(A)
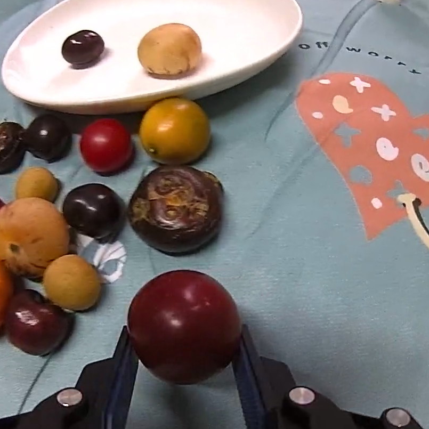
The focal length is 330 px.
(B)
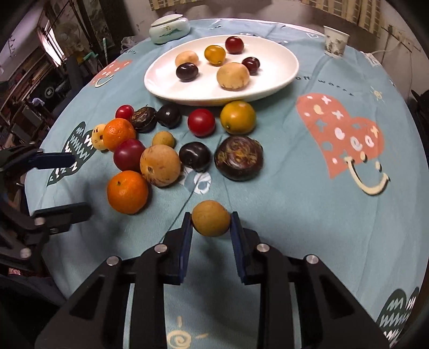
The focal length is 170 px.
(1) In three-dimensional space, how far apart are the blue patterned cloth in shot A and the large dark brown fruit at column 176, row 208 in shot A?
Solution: 10.6 centimeters
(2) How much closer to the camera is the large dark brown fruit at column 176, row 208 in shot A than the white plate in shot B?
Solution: 5.3 centimeters
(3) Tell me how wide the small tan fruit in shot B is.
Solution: 2.7 centimeters
